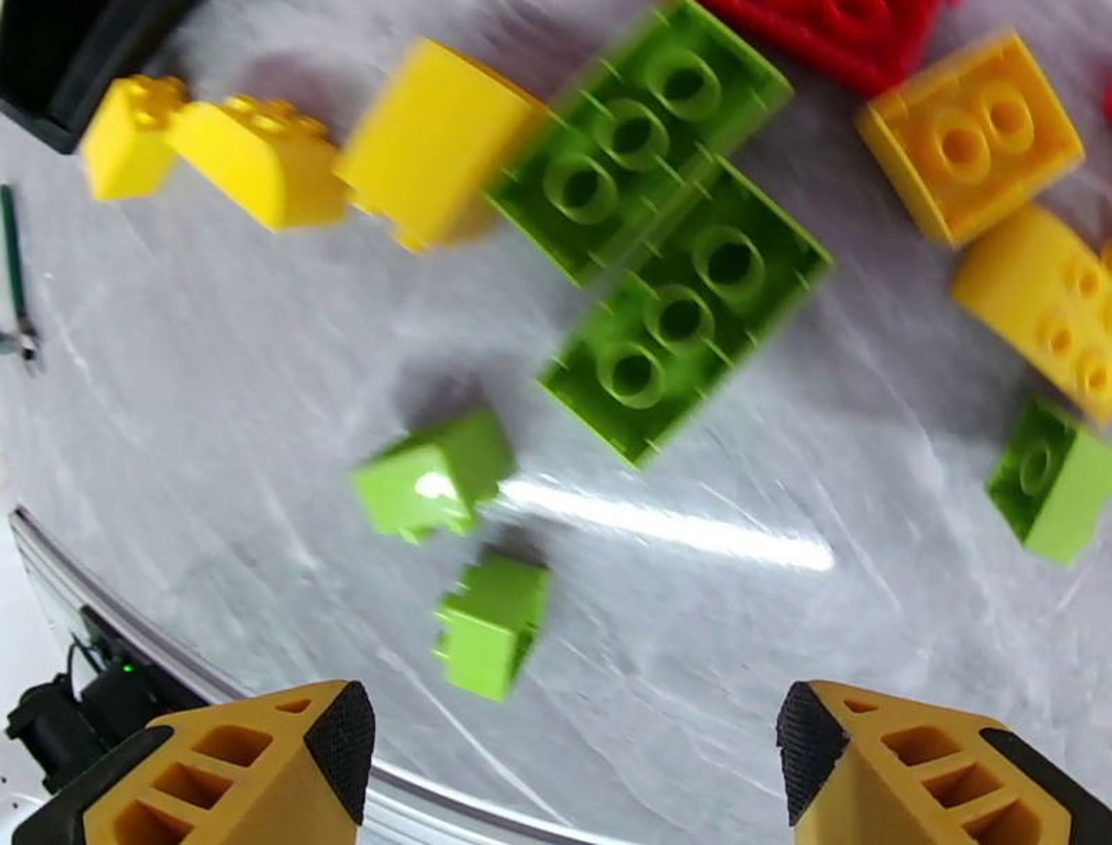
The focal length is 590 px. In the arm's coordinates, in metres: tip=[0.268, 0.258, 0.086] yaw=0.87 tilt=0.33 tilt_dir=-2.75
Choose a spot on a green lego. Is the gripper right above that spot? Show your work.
Green lego: pixel (685, 92)
Going straight down, the gripper lands at: (662, 519)
Gap right in the picture ≈ 0.005 m
Gap up in the picture ≈ 0.107 m
Picture right, in the arm's axes = (cos(yaw), sin(yaw)) = (cos(0.87), sin(0.87)) = (0.645, 0.764)
Picture up, in the arm's axes = (-sin(yaw), cos(yaw)) = (-0.764, 0.645)
Move = gap right × picture right + gap up × picture up = 0.005 × (0.645, 0.764) + 0.107 × (-0.764, 0.645) = (-0.079, 0.073) m
Target = tip + move = (0.268, 0.258) + (-0.079, 0.073) = (0.189, 0.331) m
Length of the move = √((-0.079)² + 0.073²) = 0.108 m
Lined up (within 0.02 m)? 0.108 ≥ 0.02, so no
